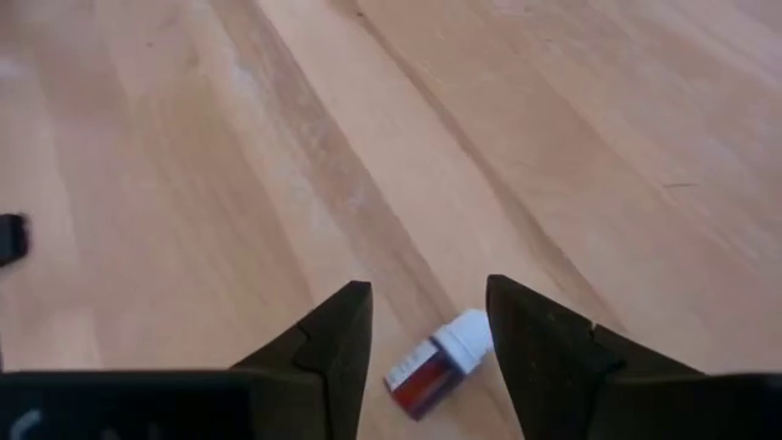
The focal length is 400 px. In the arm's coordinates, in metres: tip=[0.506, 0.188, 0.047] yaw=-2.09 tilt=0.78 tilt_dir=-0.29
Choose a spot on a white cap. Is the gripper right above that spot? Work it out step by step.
White cap: pixel (462, 336)
Spot straight below the gripper: (446, 314)
Gap right in the picture: about 0.006 m
Gap up in the picture: about -0.010 m
Picture right, in the arm's axes = (cos(yaw), sin(yaw)) = (cos(-2.09), sin(-2.09)) = (-0.496, -0.868)
Picture up, in the arm's axes = (-sin(yaw), cos(yaw)) = (0.868, -0.496)
Move = gap right * picture right + gap up * picture up = 0.006 * (-0.496, -0.868) + (-0.010) * (0.868, -0.496) = (-0.012, 0.000) m
Target = tip + move = (0.506, 0.188) + (-0.012, 0.000) = (0.494, 0.188) m
Length of the move = sqrt((-0.012)^2 + 0.000^2) = 0.012 m
Lined up (within 0.02 m)? 0.012 < 0.02, so yes
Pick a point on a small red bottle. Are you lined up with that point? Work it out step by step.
Small red bottle: pixel (444, 359)
Spot straight below the gripper: (446, 314)
Gap right in the picture: about 0.000 m
Gap up in the picture: about -0.017 m
Picture right, in the arm's axes = (cos(yaw), sin(yaw)) = (cos(-2.09), sin(-2.09)) = (-0.496, -0.868)
Picture up, in the arm's axes = (-sin(yaw), cos(yaw)) = (0.868, -0.496)
Move = gap right * picture right + gap up * picture up = 0.000 * (-0.496, -0.868) + (-0.017) * (0.868, -0.496) = (-0.015, 0.008) m
Target = tip + move = (0.506, 0.188) + (-0.015, 0.008) = (0.491, 0.196) m
Length of the move = sqrt((-0.015)^2 + 0.008^2) = 0.017 m
Lined up (within 0.02 m)? 0.017 < 0.02, so yes
